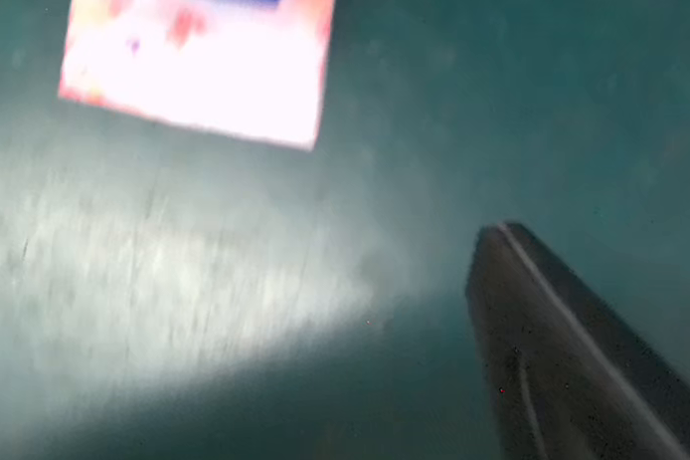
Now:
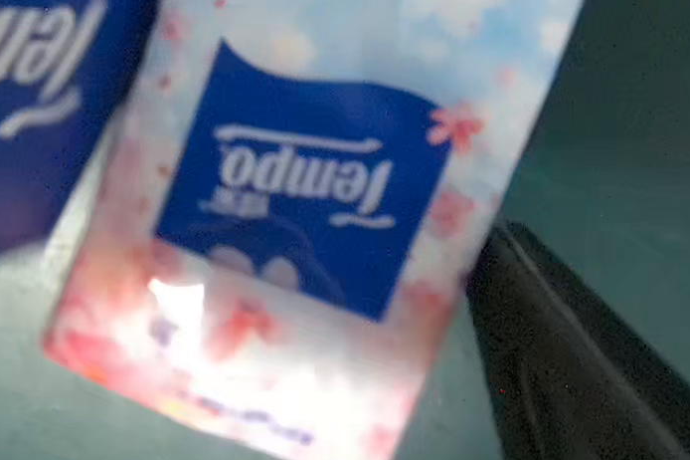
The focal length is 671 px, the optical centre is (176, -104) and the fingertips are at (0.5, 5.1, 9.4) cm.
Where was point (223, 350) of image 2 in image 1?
[175, 50]
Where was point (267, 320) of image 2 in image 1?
[201, 19]
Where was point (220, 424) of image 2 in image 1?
[184, 113]
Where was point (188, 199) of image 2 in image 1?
out of view
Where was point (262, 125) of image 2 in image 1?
out of view
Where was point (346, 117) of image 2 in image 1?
out of view
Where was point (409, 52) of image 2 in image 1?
out of view
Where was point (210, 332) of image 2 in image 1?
[164, 37]
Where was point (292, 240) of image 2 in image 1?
out of view
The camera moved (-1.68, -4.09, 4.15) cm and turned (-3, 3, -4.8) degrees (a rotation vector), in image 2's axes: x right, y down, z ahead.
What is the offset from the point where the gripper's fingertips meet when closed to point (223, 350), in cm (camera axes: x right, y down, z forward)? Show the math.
Match in image 1: (175, 50)
Lens distortion: small
Without the rotation = (175, 50) rotated by (3, -3, 4.8) degrees = (129, 12)
Shift in y = 12 - 350 = -338 px
Pixels from centre = 12 - (-104) = 116 px
Depth = (focal length * move down - pixels from centre * move ahead) / shift = (671 * (-4.09) - 116 * 4.15) / (-338) = (-2744.39 - 481.4) / (-338) = -3225.79 / (-338) = 9.5 cm
Right of the camera ≈ 0.7 cm
Down from the camera ≈ 6.0 cm
From the fingertips = (right, down, depth) - fingertips = (0.7, 6.0, 9.5) - (0.5, 5.1, 9.4) = (0.2, 0.9, 0.1) cm
Would the fingertips close on that exact spot? yes
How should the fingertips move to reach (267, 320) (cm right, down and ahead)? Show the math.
Match in image 1: (201, 19)
Lens distortion: small
Without the rotation = (201, 19) rotated by (3, -3, 4.8) degrees = (157, -17)
Shift in y = -17 - 320 = -337 px
Pixels from centre = -17 - (-104) = 87 px
Depth = (focal length * move down - pixels from centre * move ahead) / shift = (671 * (-4.09) - 87 * 4.15) / (-337) = (-2744.39 - 361.05) / (-337) = -3105.44 / (-337) = 9.2 cm
Right of the camera ≈ 1.2 cm
Down from the camera ≈ 5.4 cm
From the fingertips = (right, down, depth) - fingertips = (1.2, 5.4, 9.2) - (0.5, 5.1, 9.4) = (0.7, 0.3, -0.2) cm
Would the fingertips close on that exact spot? yes
